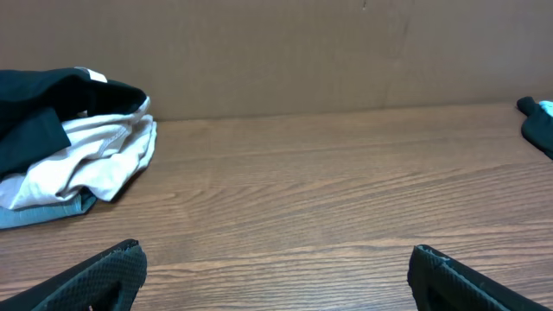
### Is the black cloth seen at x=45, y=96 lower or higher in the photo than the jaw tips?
higher

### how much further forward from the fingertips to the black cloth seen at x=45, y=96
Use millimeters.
around 252 mm

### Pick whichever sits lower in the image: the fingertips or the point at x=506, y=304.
the point at x=506, y=304

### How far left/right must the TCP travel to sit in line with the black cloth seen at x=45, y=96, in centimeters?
left: 27.2 cm

